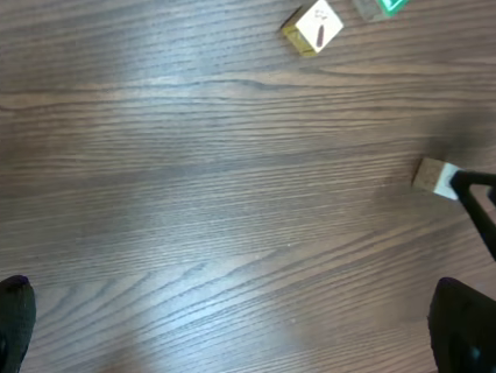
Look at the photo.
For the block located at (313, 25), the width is 3.8 cm.
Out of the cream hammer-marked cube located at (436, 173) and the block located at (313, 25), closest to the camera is the block.
